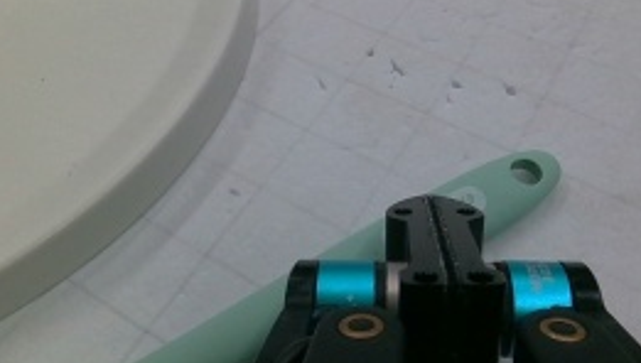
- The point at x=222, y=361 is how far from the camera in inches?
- 3.4 inches
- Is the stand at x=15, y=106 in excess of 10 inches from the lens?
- no
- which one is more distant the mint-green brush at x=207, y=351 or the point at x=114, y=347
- the point at x=114, y=347
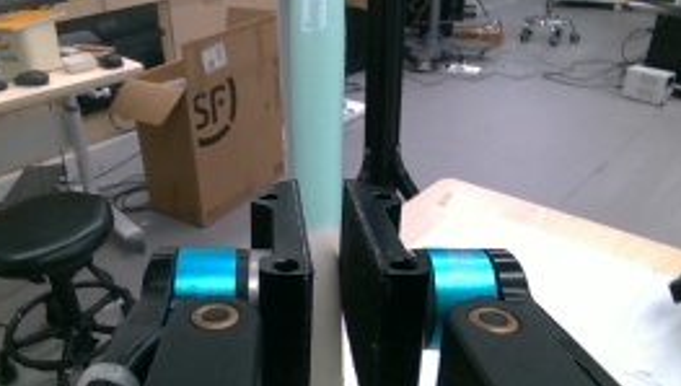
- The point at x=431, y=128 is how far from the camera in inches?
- 113.7 inches
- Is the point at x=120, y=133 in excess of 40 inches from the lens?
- yes
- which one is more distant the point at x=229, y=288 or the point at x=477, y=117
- the point at x=477, y=117
